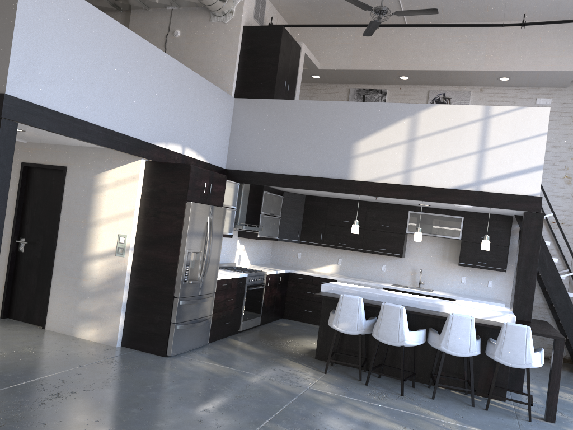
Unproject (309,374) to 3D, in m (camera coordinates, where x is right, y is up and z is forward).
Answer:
(0.26, -1.72, 5.62)

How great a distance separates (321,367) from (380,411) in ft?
4.45

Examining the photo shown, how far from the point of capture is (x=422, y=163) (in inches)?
259

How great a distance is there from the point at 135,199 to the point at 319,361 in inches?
118

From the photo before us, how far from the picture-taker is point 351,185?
6.87 meters

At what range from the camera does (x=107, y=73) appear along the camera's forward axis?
16.6ft

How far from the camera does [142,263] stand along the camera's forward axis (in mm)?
5745

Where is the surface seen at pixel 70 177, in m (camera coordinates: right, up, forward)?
(-2.66, 0.56, 6.10)

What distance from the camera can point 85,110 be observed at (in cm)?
484

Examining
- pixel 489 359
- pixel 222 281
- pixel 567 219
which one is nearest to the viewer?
pixel 489 359

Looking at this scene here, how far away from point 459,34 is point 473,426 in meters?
6.38

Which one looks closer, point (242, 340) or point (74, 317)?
point (74, 317)

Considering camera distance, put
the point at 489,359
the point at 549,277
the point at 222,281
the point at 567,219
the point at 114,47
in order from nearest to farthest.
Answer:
the point at 114,47 → the point at 489,359 → the point at 222,281 → the point at 549,277 → the point at 567,219

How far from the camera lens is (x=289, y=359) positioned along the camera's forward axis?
6.19 meters

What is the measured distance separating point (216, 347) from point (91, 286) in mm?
1693

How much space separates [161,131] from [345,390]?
3659 millimetres

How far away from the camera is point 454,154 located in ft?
21.1

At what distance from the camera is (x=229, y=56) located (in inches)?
302

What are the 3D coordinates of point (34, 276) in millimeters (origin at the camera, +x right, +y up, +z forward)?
(-3195, -679, 6288)

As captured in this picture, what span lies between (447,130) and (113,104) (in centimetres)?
413

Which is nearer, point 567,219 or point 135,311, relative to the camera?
point 135,311

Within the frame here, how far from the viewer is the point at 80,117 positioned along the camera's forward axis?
4.80 m

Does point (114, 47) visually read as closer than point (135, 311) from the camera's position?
Yes
